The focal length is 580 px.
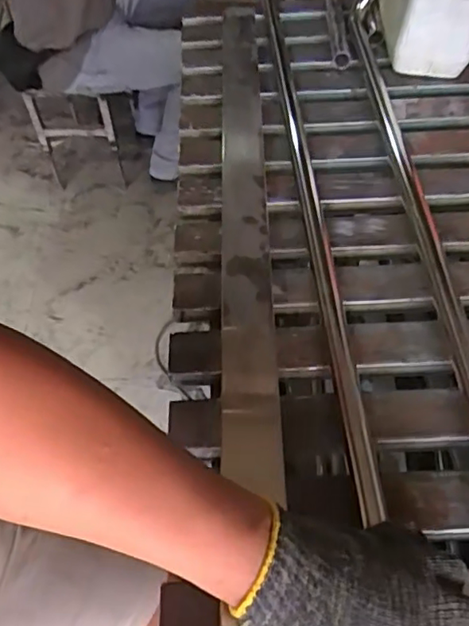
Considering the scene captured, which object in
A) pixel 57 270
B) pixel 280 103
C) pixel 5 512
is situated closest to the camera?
pixel 5 512

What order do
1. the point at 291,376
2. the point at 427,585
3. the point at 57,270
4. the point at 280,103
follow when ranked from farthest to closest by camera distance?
the point at 57,270
the point at 280,103
the point at 291,376
the point at 427,585

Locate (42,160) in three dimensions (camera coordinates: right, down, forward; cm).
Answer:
(-68.5, -54.7, 208.4)

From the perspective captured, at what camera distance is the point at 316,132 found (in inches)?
29.75

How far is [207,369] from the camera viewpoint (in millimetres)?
545

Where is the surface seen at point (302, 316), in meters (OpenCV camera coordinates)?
(0.070, 0.004, 0.602)

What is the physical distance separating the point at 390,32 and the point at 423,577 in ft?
2.34

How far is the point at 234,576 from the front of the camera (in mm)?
348

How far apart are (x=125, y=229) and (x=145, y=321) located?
336mm

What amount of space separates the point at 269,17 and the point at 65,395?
0.83 meters

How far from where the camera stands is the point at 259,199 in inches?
25.55

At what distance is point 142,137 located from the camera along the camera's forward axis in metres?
2.18

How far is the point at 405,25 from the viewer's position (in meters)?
0.74

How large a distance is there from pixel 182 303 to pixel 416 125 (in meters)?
0.39

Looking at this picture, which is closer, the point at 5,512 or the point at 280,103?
the point at 5,512

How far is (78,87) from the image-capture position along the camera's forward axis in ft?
5.44

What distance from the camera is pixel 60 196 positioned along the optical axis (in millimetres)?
2061

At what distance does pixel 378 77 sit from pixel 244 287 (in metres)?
0.42

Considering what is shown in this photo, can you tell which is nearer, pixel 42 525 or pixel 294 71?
pixel 42 525

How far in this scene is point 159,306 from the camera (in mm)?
1775

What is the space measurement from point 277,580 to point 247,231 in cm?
35.8

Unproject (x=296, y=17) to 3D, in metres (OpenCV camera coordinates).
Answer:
(0.098, -0.473, 0.932)
